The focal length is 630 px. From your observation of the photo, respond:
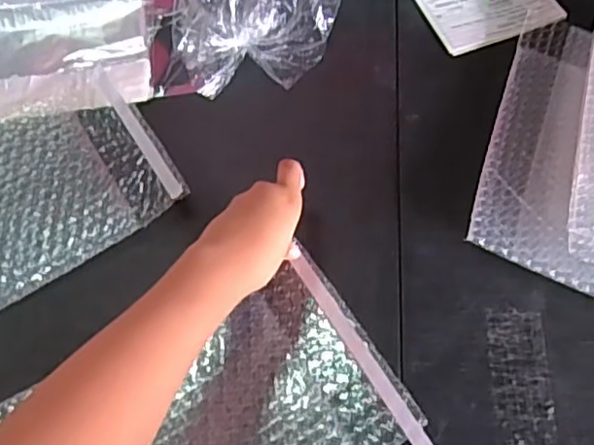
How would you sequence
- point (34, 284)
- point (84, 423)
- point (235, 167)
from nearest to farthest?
point (84, 423) < point (34, 284) < point (235, 167)

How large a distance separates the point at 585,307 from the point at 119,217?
1.354 ft

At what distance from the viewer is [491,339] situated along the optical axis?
1.745 ft

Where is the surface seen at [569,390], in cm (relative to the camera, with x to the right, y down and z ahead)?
(22.2, 13.6, 51.6)

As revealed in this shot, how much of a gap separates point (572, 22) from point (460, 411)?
434 millimetres

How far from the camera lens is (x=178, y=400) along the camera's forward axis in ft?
1.64

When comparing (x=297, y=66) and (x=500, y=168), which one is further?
(x=297, y=66)

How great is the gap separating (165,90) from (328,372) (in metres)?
0.32

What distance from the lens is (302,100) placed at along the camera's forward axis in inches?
24.73

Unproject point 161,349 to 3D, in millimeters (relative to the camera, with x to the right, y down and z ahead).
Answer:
(-75, 71, 364)

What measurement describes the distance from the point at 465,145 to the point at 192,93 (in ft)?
0.89

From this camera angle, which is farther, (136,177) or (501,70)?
(501,70)

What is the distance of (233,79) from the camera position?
63.2cm

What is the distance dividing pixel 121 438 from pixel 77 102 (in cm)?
38.6

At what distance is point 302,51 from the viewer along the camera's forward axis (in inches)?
25.35

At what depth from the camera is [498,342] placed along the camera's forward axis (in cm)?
53.1

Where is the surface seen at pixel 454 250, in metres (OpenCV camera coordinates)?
(0.140, 0.024, 0.559)

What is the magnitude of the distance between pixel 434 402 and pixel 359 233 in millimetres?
155

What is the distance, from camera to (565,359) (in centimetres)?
52.6

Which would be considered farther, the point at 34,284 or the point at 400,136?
the point at 400,136

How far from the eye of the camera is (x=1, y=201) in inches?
22.38

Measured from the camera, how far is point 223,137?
0.60 m

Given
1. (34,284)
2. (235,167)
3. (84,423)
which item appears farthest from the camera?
(235,167)
